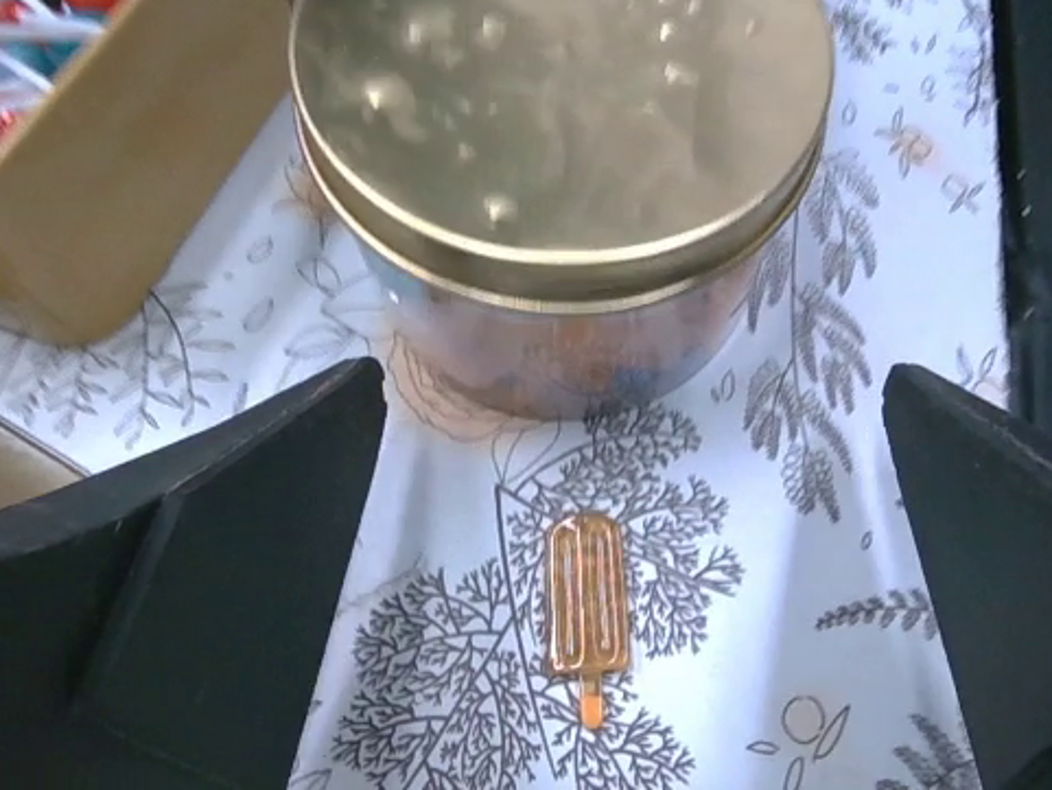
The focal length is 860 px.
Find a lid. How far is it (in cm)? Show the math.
Position in the image: (563, 62)
Edge pixels: (294, 77), (830, 77)
Apparent size = 830 - 294 = 536 px
True size: about 7.7 cm
Depth = focal length * true size / apparent size = 860 * 7.7 / 536 = 12.4 cm
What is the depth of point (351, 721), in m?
0.142
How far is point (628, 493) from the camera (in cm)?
16.3
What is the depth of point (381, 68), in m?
0.120
